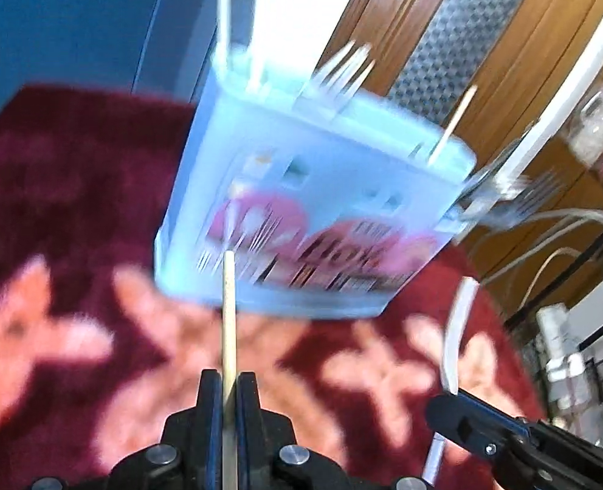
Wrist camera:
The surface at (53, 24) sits 45 centimetres from the camera.
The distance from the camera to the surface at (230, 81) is 14 centimetres.
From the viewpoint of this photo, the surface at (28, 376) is 14 centimetres away.
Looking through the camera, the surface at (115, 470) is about 6 centimetres away.
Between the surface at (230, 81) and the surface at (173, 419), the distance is 13 centimetres.
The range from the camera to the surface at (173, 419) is 9 centimetres.
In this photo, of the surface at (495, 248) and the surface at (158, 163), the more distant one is the surface at (495, 248).
